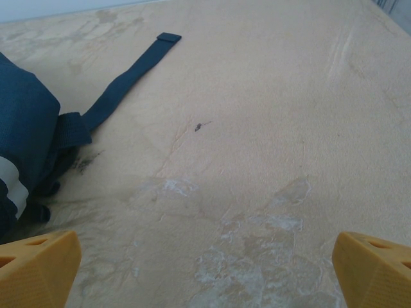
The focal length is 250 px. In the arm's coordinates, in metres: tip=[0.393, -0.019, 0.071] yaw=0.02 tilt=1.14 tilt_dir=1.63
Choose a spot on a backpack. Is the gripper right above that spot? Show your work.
Backpack: pixel (26, 128)
Where the gripper would land: (219, 281)
Gap right in the picture ≈ -0.106 m
Gap up in the picture ≈ 0.071 m
Picture right, in the arm's axes = (cos(yaw), sin(yaw)) = (cos(0.02), sin(0.02)) = (1.000, 0.020)
Picture up, in the arm's axes = (-sin(yaw), cos(yaw)) = (-0.020, 1.000)
Move = gap right · picture right + gap up · picture up = -0.106 · (1.000, 0.020) + 0.071 · (-0.020, 1.000) = (-0.107, 0.069) m
New position = tip + move = (0.393, -0.019) + (-0.107, 0.069) = (0.286, 0.050) m
Distance to move = √((-0.107)² + 0.069²) = 0.127 m
Lined up (within 0.02 m)? 0.127 ≥ 0.02, so no
